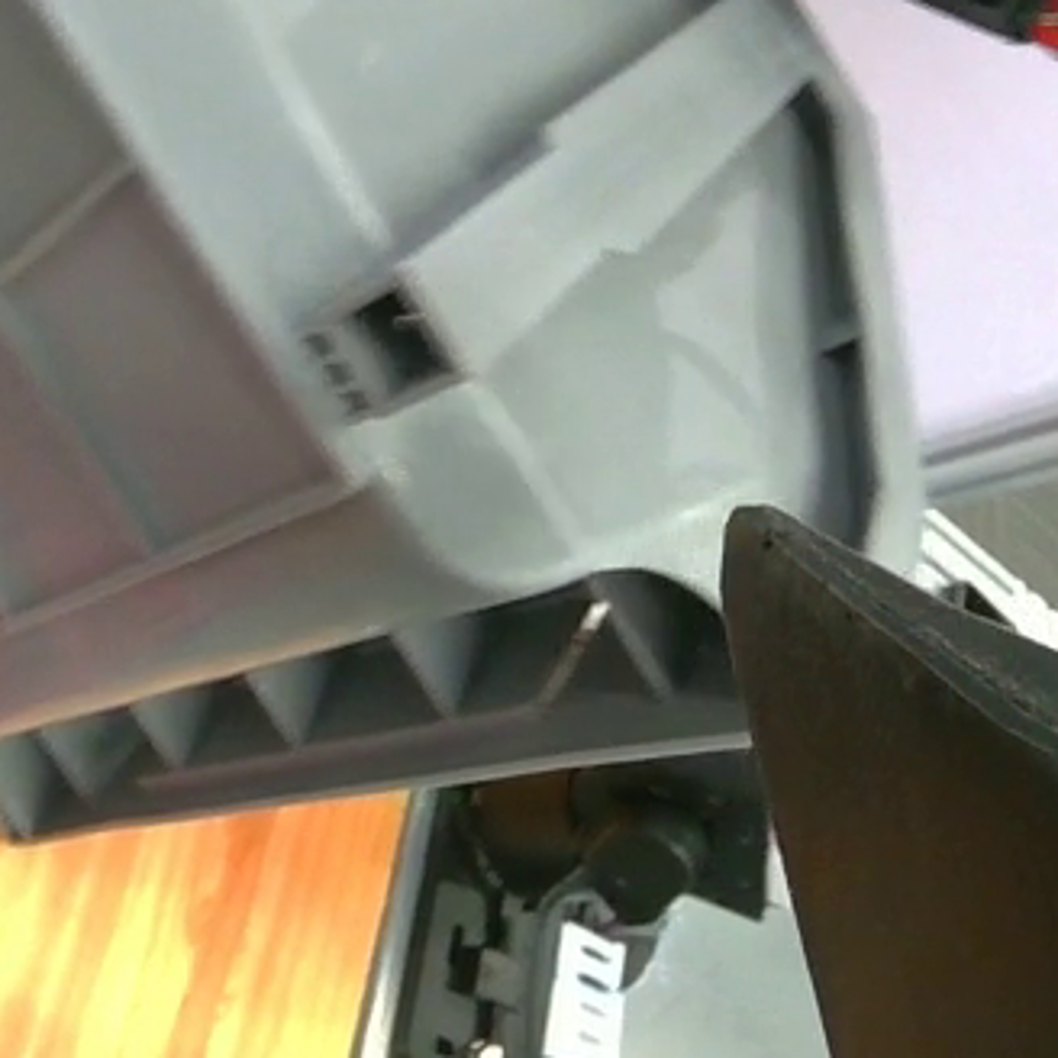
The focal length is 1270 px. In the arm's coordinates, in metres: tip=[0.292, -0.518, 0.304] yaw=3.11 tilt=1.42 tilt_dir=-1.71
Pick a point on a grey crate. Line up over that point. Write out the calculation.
Grey crate: at (124, 66)
Spot straight below the gripper: (301, 533)
Error right in the image ≈ -0.035 m
Error up in the image ≈ 0.053 m
Image right, in the arm's axes = (cos(yaw), sin(yaw)) = (cos(3.11), sin(3.11)) = (-1.000, 0.032)
Image up, in the arm's axes = (-sin(yaw), cos(yaw)) = (-0.032, -1.000)
Move = error right * image right + error up * image up = -0.035 * (-1.000, 0.032) + 0.053 * (-0.032, -1.000) = (0.033, -0.054) m
Target = tip + move = (0.292, -0.518) + (0.033, -0.054) = (0.325, -0.572) m
Distance to move = sqrt(0.033^2 + (-0.054)^2) = 0.063 m
Lined up before moving (within 0.02 m)? 0.063 >= 0.02, so no
